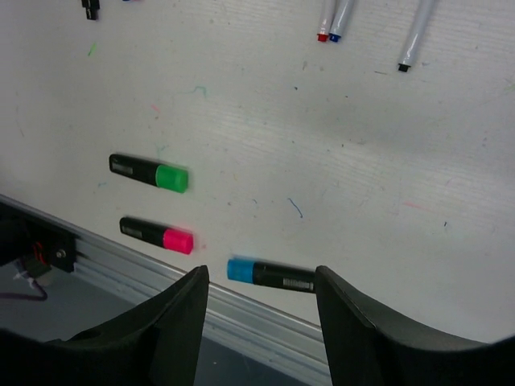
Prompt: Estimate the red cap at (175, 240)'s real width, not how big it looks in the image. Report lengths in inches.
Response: 1.0 inches

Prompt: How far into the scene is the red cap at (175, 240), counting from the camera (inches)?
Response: 14.9 inches

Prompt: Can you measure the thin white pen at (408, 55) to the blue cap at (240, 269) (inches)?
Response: 10.3 inches

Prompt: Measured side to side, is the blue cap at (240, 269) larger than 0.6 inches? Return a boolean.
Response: true

